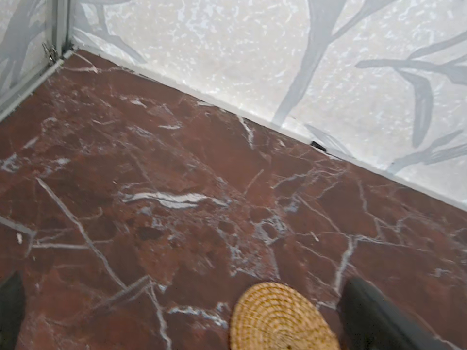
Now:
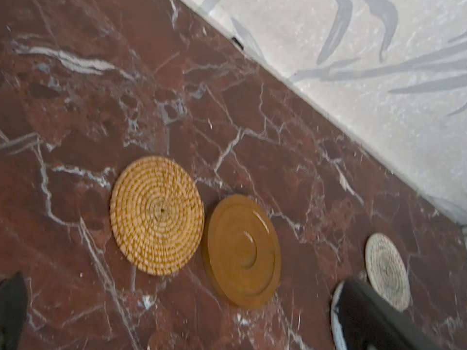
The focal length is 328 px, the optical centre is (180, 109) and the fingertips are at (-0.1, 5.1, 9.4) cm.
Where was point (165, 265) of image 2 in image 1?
out of view
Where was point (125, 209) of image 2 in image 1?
out of view
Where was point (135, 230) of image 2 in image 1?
out of view
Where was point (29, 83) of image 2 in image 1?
[136, 228]
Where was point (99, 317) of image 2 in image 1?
out of view
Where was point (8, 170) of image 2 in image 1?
[128, 318]
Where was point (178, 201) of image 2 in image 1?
[304, 334]
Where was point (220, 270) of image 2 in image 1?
out of view
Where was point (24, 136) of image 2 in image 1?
[138, 280]
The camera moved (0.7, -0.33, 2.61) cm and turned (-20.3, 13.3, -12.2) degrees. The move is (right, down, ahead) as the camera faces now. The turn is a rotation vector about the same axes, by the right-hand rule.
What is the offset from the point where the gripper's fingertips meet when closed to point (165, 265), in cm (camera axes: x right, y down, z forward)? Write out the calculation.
Match in image 1: out of view, so can't triangulate
Depth by eye ≈ 30.8 cm
Right of the camera ≈ -1.5 cm
Down from the camera ≈ 13.7 cm
From the fingertips = (right, down, depth) − fingertips = (-1.5, 13.7, 30.8) − (-0.1, 5.1, 9.4) = (-1.4, 8.6, 21.4) cm
Between the fingers? no
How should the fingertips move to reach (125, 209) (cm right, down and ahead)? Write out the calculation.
Match in image 1: out of view, so can't triangulate
Depth by eye ≈ 30.7 cm
Right of the camera ≈ -5.2 cm
Down from the camera ≈ 8.8 cm
From the fingertips = (right, down, depth) − fingertips = (-5.2, 8.8, 30.7) − (-0.1, 5.1, 9.4) = (-5.1, 3.7, 21.3) cm
Between the fingers? no
